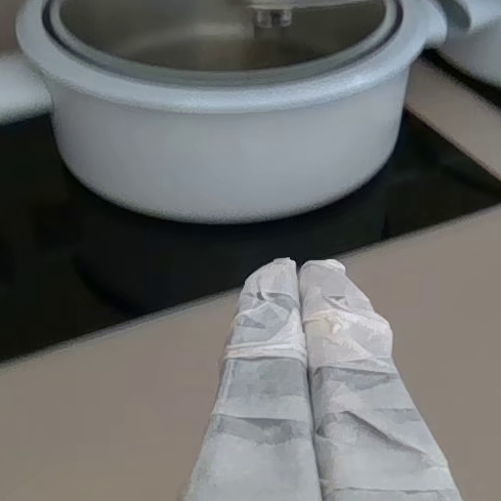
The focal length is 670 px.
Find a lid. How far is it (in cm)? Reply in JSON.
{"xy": [215, 15], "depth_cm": 71.3}
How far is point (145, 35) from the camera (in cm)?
69.7
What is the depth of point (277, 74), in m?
0.465
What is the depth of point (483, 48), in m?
0.681
